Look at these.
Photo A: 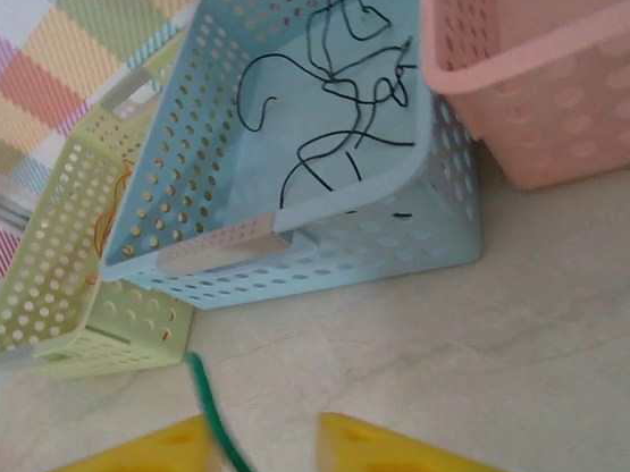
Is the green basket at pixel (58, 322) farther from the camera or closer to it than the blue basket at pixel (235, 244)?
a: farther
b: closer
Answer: a: farther
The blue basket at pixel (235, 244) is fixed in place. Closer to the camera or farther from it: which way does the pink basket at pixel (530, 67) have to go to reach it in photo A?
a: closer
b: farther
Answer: b: farther
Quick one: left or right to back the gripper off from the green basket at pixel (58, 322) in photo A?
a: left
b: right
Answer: b: right
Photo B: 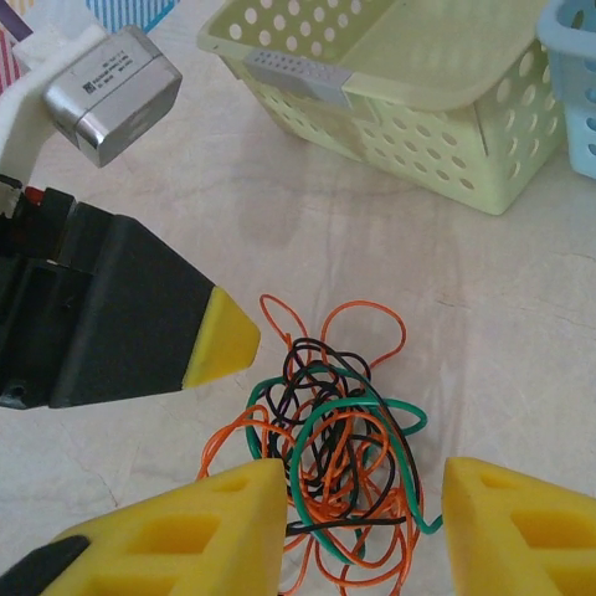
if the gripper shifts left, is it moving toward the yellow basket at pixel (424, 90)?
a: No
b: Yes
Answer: a: No
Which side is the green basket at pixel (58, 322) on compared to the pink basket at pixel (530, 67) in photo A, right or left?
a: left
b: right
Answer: a: left
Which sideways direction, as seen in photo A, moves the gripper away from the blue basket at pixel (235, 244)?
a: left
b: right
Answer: b: right
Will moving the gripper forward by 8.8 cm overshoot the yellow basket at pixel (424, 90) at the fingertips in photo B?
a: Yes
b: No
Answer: b: No
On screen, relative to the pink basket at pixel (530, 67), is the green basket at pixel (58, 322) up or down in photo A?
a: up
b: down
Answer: b: down
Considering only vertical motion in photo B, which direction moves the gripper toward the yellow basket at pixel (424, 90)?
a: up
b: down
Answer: a: up
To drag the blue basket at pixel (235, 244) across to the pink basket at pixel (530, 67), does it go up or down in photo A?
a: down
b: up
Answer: b: up
